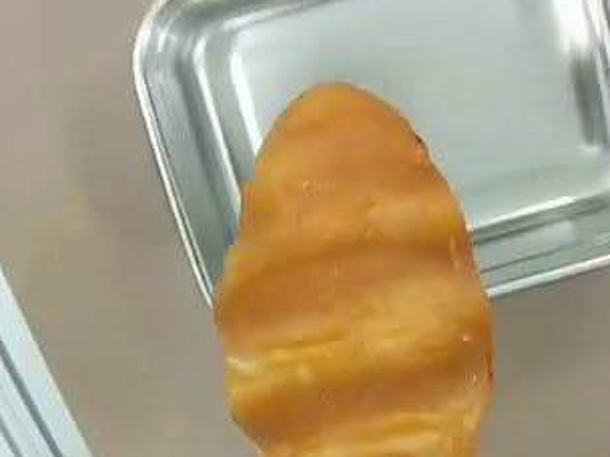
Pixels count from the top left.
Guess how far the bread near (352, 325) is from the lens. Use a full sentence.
Seen from the camera, the bread near (352, 325) lies at a depth of 108mm.
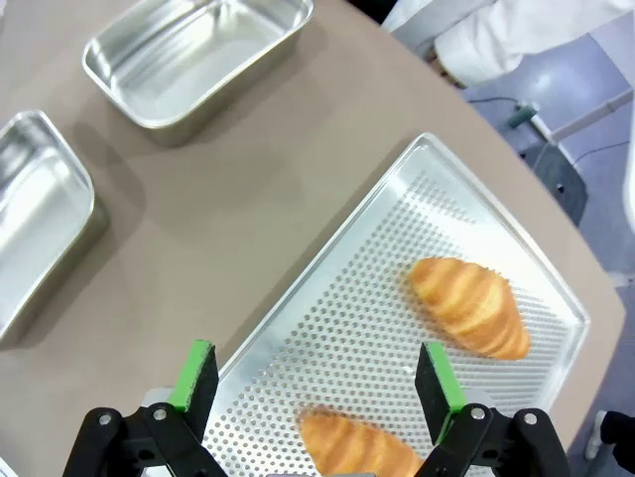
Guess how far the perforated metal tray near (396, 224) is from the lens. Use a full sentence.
Seen from the camera, the perforated metal tray near (396, 224) lies at a depth of 311mm.
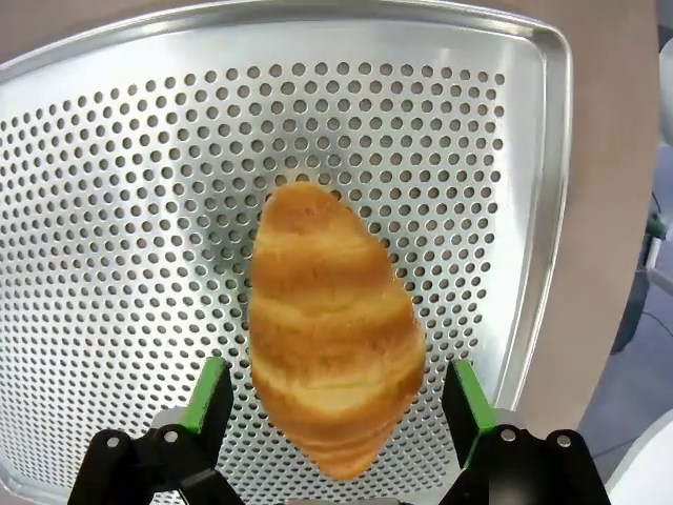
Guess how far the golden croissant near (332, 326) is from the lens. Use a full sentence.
Seen from the camera, the golden croissant near (332, 326) lies at a depth of 120mm.
